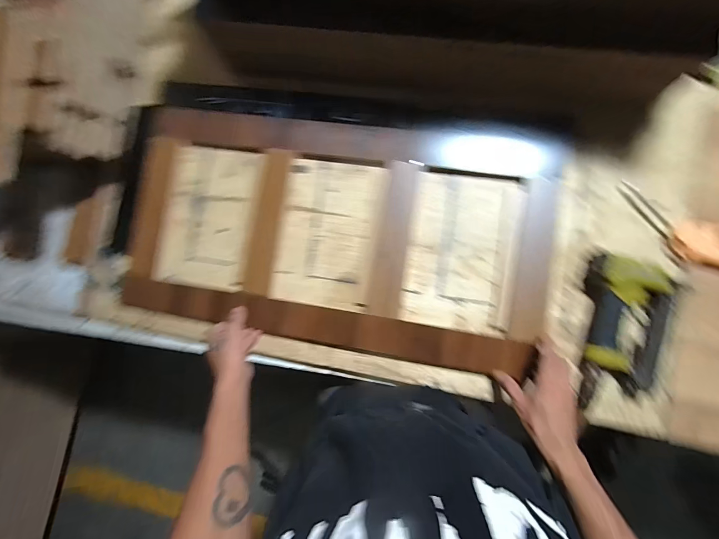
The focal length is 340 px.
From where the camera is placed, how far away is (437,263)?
0.58 m

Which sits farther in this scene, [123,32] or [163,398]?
[163,398]

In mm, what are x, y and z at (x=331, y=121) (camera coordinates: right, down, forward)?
(-50, -269, 610)

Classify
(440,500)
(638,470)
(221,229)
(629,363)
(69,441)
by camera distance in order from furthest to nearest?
(69,441) → (638,470) → (221,229) → (629,363) → (440,500)

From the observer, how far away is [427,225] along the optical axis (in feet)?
1.92

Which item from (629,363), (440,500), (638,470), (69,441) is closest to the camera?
(440,500)

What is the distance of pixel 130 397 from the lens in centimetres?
157.9

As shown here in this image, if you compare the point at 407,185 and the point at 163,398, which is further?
the point at 163,398

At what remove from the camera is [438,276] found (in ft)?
1.89

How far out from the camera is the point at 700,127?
0.54 m

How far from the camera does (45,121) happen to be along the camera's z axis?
0.53 meters

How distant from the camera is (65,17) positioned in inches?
21.67

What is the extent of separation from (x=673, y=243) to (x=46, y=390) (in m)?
1.92

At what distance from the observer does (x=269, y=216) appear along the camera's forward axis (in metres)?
0.61

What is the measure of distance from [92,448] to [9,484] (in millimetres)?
332

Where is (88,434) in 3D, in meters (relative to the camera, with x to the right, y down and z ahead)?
(-1.209, 0.734, 1.494)

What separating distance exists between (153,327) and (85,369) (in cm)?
111.6

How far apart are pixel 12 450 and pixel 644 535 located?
228.1cm

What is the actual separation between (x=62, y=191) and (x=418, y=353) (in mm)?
792

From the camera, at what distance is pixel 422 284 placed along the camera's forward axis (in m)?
0.58

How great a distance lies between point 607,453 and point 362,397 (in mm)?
1249

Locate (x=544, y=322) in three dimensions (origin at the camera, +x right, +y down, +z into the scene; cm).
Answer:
(29.8, 8.5, 53.9)

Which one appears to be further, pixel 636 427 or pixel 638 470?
pixel 638 470
